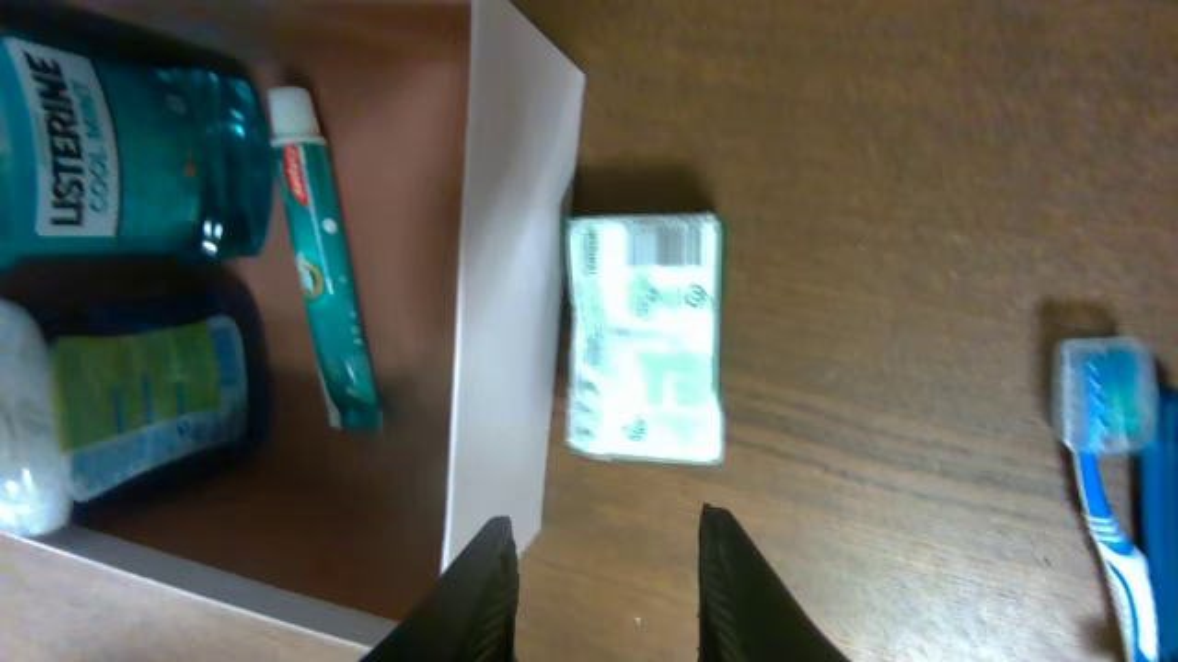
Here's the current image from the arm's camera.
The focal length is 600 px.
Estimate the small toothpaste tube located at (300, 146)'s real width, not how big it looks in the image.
21 mm.
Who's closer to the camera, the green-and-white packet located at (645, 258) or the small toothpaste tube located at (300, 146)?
The green-and-white packet.
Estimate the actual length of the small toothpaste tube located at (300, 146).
150 mm.
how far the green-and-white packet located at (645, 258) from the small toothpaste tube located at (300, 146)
155 mm.
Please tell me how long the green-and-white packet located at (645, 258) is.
86 mm.
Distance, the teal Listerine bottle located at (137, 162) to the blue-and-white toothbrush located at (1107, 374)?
333 mm.
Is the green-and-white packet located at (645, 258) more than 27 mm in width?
Yes.
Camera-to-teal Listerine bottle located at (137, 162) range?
209 mm.
